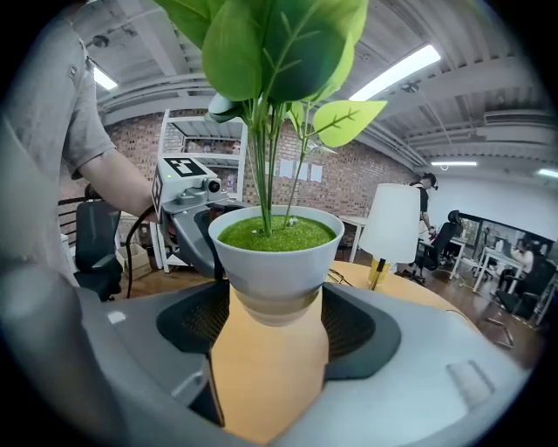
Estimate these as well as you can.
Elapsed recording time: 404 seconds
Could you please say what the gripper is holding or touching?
A potted plant with green leaves
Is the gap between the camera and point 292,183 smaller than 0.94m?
no
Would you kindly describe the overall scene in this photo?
This is a wide-angle view of an open indoor workspace with brick walls, desks, office chairs and long ceiling lights. A gripper is in the foreground above a wooden-coloured round table, with a person's arm and another handheld device at the left. A few other people can be seen in the background on the right.
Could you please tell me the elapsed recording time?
The elapsed recording time is 404 seconds.
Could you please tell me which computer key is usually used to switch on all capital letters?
The Caps Lock key
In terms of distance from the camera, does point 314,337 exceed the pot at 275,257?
yes
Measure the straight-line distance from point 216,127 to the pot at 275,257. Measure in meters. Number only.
1.94
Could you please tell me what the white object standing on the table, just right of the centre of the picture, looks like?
A small table lamp
